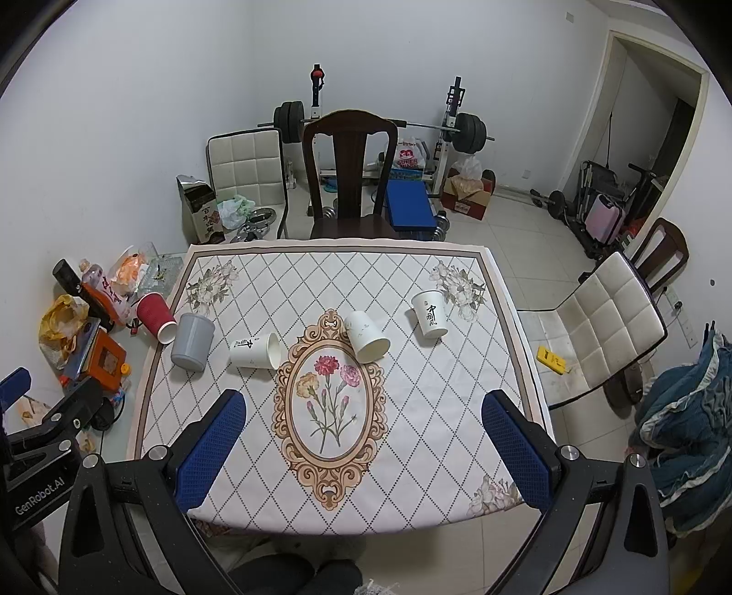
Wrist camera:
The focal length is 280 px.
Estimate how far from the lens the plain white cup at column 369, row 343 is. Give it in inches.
It's about 20.1 in away.
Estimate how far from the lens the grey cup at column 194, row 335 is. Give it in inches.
It's about 19.3 in away.
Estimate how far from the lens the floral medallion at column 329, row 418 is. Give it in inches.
It's about 19.2 in away.
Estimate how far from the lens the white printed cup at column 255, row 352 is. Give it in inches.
It's about 19.3 in away.
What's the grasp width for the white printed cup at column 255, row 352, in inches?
Best guess: 2.3 in.
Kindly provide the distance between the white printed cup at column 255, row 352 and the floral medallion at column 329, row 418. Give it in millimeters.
approx 181 mm
